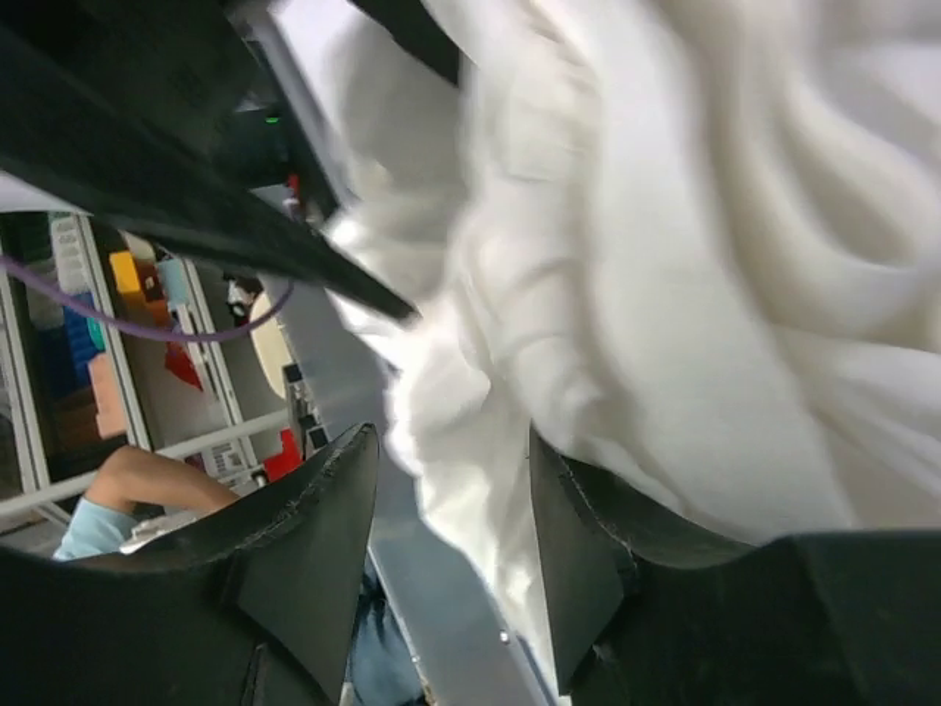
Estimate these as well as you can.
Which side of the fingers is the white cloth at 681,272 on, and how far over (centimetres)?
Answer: 4.2 right
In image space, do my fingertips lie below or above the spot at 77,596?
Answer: above
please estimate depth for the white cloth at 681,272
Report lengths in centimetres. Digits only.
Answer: 10.1
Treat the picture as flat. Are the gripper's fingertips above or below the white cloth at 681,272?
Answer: below
